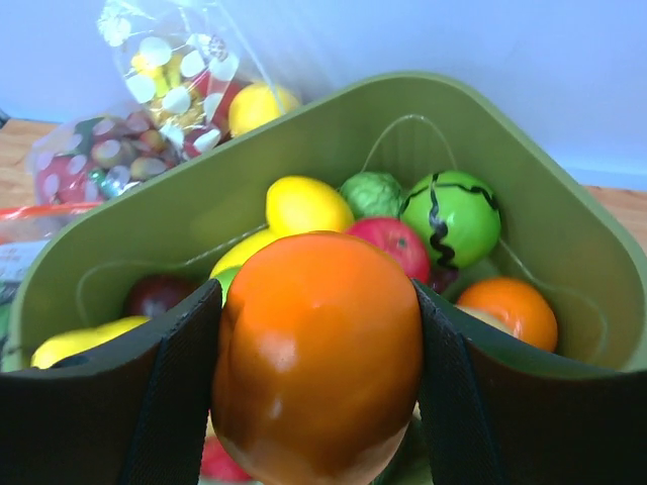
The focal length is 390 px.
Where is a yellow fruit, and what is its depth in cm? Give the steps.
Position in the image: (301, 204)
Edges: (266, 207), (345, 201)
Apparent size = sqrt((345 - 266)**2 + (207 - 201)**2) = 79 px
Physical size ~ 6.6 cm
Distance = focal length * physical size / apparent size = 390 * 6.6 / 79 = 32.6 cm
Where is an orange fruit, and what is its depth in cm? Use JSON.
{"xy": [509, 298], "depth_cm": 29.0}
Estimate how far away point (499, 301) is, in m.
0.290
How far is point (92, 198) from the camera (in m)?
0.420
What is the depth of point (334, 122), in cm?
33.4
